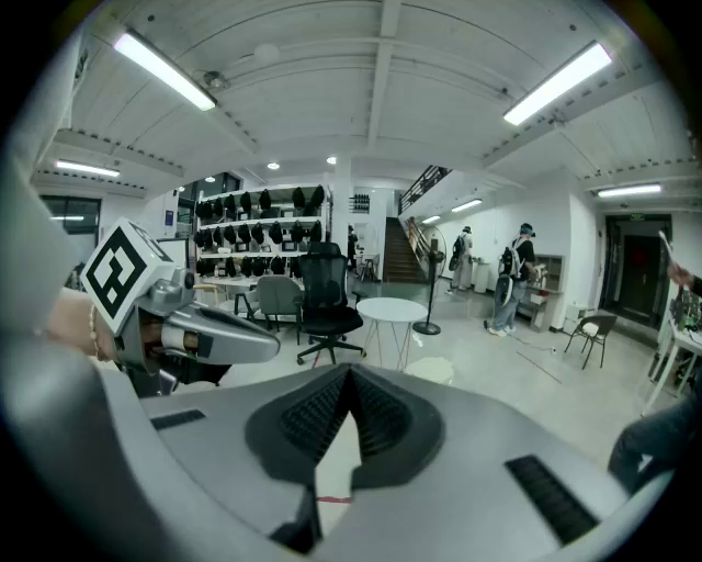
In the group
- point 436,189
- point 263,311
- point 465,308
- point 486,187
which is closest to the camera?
point 263,311

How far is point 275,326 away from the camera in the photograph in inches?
84.30

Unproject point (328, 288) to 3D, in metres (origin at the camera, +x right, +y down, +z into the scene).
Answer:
(-0.269, 0.049, 1.722)

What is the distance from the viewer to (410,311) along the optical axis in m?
1.09

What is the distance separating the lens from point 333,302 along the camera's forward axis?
174.9cm

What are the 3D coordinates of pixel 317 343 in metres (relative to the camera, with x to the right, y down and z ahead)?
(-0.424, 0.690, 1.833)

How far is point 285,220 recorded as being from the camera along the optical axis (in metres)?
1.84

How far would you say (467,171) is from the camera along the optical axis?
230.0 cm

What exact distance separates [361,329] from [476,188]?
4.27m

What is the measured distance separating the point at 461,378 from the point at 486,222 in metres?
4.25

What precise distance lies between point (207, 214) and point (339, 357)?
261.4 centimetres

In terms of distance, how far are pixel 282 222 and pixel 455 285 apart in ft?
14.01

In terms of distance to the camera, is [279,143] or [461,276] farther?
[461,276]

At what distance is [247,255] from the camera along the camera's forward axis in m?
1.91

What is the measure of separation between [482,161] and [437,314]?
2.90 m

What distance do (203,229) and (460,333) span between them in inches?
158.18

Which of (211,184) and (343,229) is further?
(211,184)

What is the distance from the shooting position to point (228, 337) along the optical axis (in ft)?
0.41

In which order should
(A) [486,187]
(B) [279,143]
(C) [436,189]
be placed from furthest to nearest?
(C) [436,189] → (A) [486,187] → (B) [279,143]

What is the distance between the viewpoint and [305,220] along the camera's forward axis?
1848 mm

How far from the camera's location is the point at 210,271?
6.665ft

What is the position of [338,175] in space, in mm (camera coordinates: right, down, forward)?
(-240, -1654, 2252)

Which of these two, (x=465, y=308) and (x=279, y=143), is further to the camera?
(x=465, y=308)
